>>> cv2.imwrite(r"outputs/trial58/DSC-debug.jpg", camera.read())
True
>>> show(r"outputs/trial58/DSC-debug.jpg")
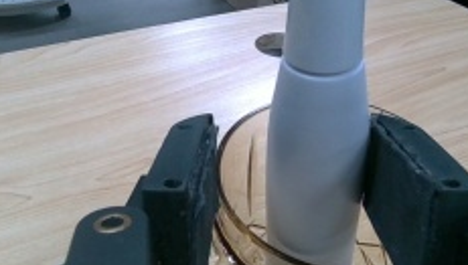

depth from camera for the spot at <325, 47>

8.4 cm

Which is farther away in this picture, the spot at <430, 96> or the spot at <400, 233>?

The spot at <430, 96>

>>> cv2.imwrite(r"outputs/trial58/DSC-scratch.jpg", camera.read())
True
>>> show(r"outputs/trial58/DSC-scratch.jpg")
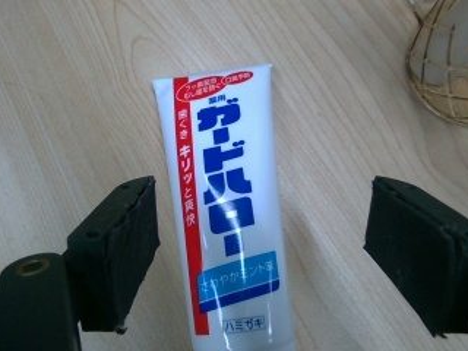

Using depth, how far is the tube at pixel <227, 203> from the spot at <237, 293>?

3.4 cm

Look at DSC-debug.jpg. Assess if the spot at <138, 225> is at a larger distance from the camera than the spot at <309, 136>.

No

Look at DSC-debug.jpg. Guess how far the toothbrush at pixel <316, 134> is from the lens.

9.1 cm

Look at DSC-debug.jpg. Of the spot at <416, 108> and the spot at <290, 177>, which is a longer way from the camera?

The spot at <416, 108>

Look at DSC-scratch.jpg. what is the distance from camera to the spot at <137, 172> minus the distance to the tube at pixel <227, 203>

3.2 cm

